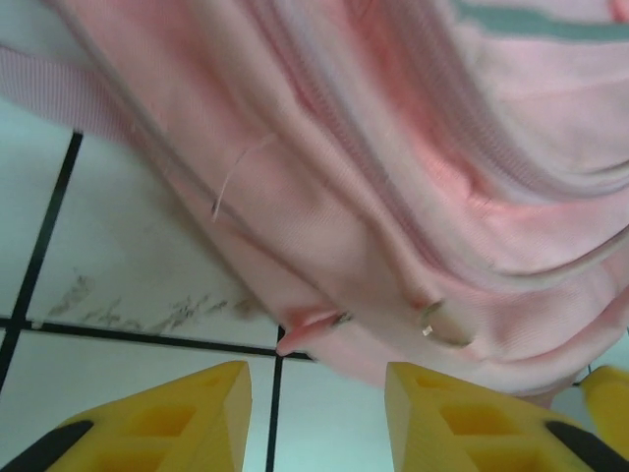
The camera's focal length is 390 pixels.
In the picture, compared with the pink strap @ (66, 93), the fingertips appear lower.
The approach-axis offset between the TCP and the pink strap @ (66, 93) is 9.1 cm.
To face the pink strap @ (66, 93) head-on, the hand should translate 9.8 cm to the left and 5.6 cm up.
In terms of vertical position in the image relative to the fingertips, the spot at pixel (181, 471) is further down.
